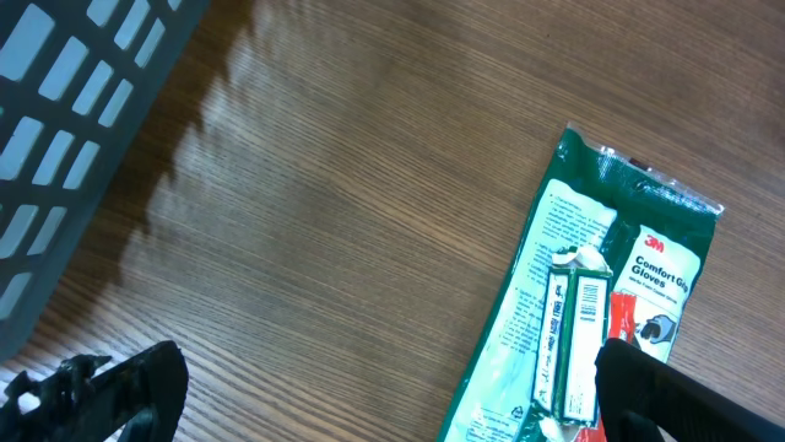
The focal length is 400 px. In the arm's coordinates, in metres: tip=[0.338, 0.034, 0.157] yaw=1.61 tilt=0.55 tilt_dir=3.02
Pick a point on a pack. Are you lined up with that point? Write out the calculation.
Pack: pixel (611, 209)
Where the gripper would land: (367, 295)
Error right in the picture ~ 0.168 m
Error up in the picture ~ 0.059 m
Picture right, in the arm's axes = (cos(yaw), sin(yaw)) = (cos(1.61), sin(1.61)) = (-0.039, 0.999)
Picture up, in the arm's axes = (-sin(yaw), cos(yaw)) = (-0.999, -0.039)
Move = error right * picture right + error up * picture up = 0.168 * (-0.039, 0.999) + 0.059 * (-0.999, -0.039) = (-0.065, 0.166) m
New position = tip + move = (0.338, 0.034) + (-0.065, 0.166) = (0.273, 0.200) m
Length of the move = sqrt((-0.065)**2 + 0.166**2) = 0.178 m
Lined up (within 0.02 m)? 0.178 >= 0.02, so no
